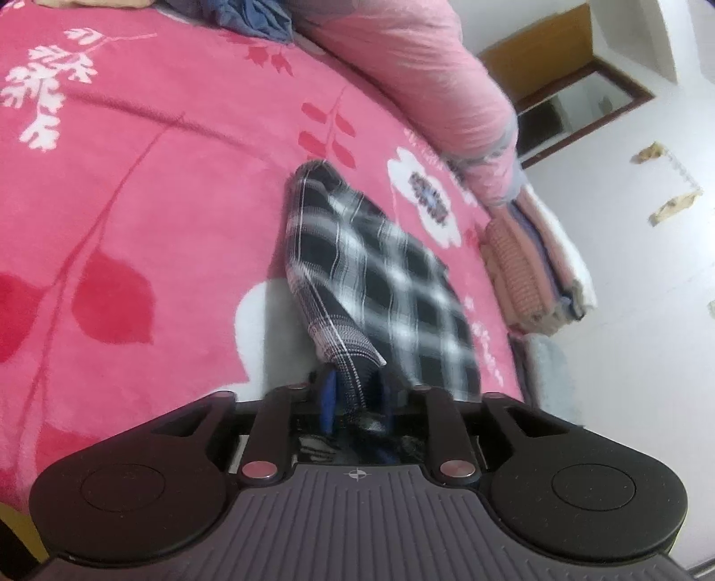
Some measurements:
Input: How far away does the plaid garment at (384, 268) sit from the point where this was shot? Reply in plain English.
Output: I'd say 28.1 cm.
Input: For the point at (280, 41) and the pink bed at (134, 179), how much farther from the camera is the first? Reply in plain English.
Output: Roughly 27.0 cm farther from the camera.
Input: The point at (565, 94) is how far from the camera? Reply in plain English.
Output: The point at (565, 94) sits about 230.6 cm away.
